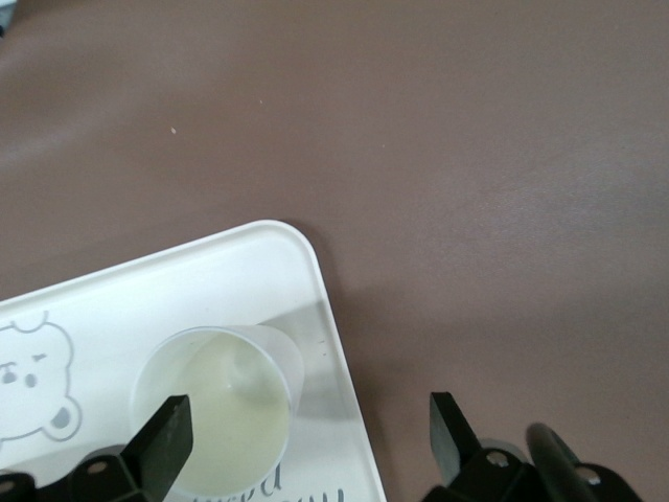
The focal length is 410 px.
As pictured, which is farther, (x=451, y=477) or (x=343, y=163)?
(x=343, y=163)

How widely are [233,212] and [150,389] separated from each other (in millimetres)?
122

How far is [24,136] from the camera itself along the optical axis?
11.50 inches

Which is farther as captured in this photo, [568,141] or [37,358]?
[37,358]

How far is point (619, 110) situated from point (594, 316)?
12.8cm

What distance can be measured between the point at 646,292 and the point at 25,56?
1.476 ft

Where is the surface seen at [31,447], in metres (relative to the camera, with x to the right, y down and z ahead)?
(-0.212, 0.135, 0.278)

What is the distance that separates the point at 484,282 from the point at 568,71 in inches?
5.65

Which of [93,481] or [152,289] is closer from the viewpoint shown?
[93,481]

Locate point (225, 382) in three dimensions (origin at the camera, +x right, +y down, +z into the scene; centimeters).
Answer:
(-7.3, 8.5, 26.3)

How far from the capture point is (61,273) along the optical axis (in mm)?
285

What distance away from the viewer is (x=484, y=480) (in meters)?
0.096

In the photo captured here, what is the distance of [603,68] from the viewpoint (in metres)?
0.250

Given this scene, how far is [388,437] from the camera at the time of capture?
0.254 m

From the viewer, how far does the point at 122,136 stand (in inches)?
11.17

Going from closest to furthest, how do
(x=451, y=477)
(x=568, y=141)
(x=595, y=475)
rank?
(x=595, y=475)
(x=451, y=477)
(x=568, y=141)

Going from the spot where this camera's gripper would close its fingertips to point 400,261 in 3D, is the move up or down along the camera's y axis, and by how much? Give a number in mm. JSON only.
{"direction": "up", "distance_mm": 54}

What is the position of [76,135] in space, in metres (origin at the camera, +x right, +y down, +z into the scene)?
(-0.187, -0.084, 0.288)

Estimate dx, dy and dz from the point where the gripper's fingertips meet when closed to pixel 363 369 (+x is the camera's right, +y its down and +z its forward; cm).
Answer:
(2.8, 1.5, 9.4)

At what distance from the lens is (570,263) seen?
24.7 centimetres

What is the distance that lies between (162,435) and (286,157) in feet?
0.623

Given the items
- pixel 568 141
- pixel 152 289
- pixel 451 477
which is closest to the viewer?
pixel 451 477

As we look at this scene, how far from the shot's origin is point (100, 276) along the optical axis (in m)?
0.273

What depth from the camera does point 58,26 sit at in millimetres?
292

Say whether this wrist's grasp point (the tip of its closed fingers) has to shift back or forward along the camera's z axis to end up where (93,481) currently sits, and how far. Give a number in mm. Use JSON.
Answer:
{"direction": "back", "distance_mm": 66}

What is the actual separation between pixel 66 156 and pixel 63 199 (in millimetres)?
31

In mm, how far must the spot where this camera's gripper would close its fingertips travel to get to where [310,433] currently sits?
109
